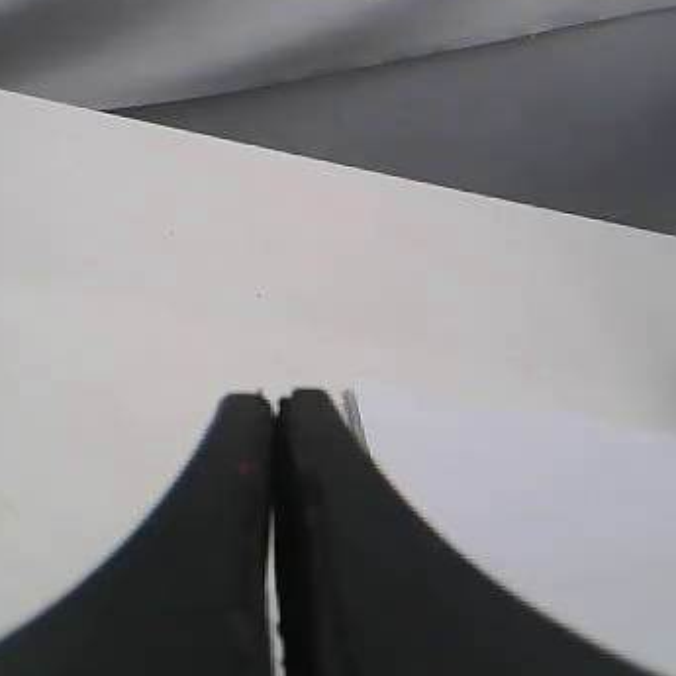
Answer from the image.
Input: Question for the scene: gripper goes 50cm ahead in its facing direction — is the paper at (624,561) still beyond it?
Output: no
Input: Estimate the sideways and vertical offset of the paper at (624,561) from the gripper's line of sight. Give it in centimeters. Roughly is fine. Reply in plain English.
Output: Correction is 15cm to the right and 20cm down.
